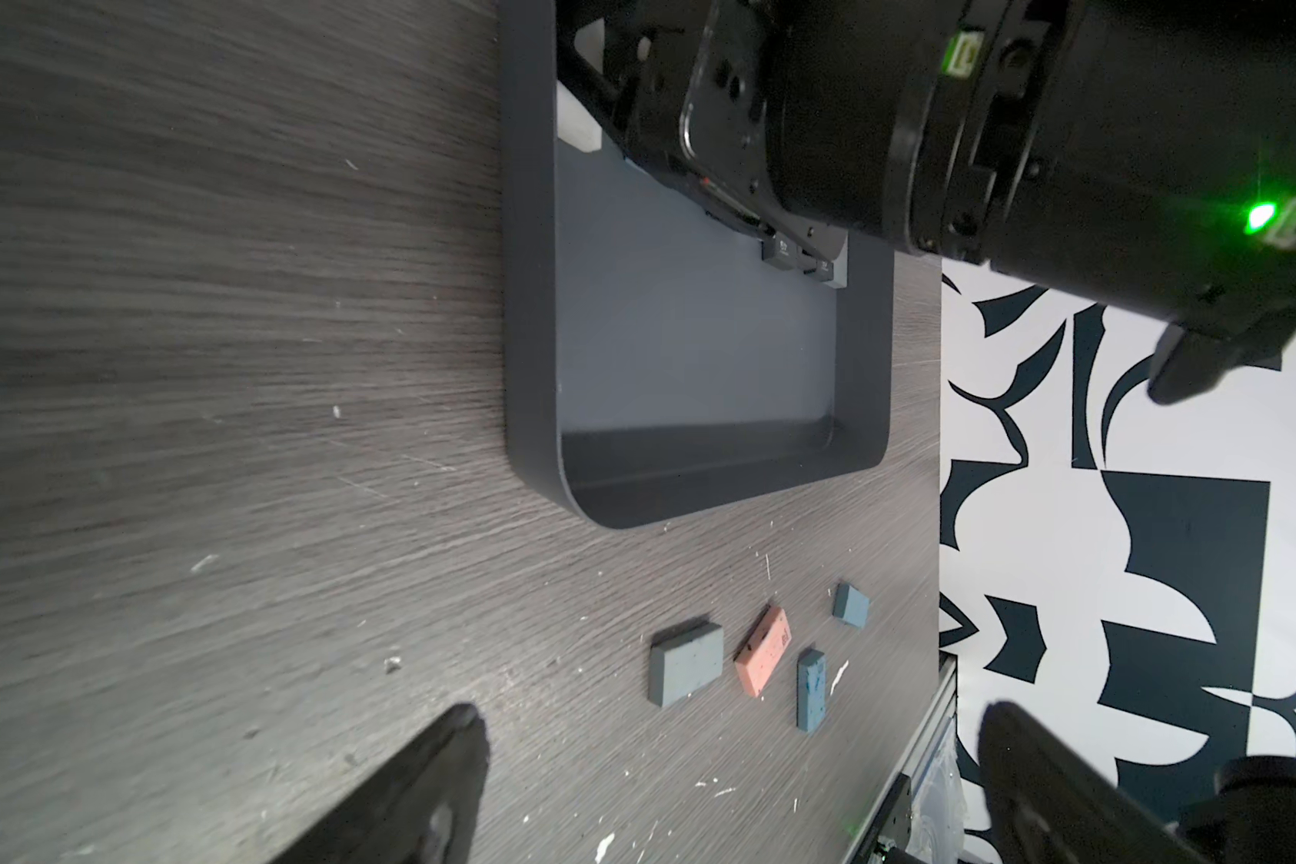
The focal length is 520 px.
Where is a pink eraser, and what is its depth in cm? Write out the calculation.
Location: (768, 642)
Edge pixels: (742, 685), (784, 612)
Apparent size = √((784 - 742)² + (685 - 612)²) = 84 px
Physical size ≈ 4.8 cm
Depth = focal length × physical size / apparent size = 520 × 4.8 / 84 = 29.7 cm
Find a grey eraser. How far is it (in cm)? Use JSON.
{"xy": [686, 661], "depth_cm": 25.0}
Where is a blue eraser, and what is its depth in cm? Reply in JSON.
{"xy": [809, 664], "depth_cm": 35.9}
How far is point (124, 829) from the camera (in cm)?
11.3
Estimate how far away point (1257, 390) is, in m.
0.51
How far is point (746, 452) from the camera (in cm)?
29.7
